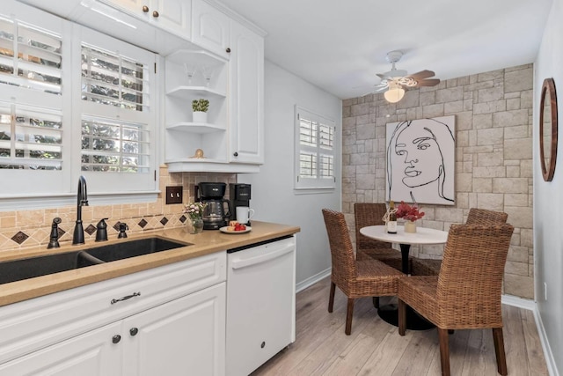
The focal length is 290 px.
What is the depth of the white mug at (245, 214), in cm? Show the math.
Endpoints: (245, 206), (245, 224)
Actual span ≈ 14.2 cm
Apparent span = 224 - 206 = 18 px
Depth = focal length * actual span / apparent span = 290 * 14.2 / 18 = 228.8 cm
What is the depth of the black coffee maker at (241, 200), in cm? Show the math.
Endpoints: (236, 183), (236, 219)
Actual span ≈ 29.8 cm
Apparent span = 219 - 183 = 36 px
Depth = focal length * actual span / apparent span = 290 * 29.8 / 36 = 240.1 cm
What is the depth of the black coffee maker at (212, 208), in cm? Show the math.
Endpoints: (212, 182), (212, 229)
Actual span ≈ 35.8 cm
Apparent span = 229 - 182 = 47 px
Depth = focal length * actual span / apparent span = 290 * 35.8 / 47 = 220.9 cm
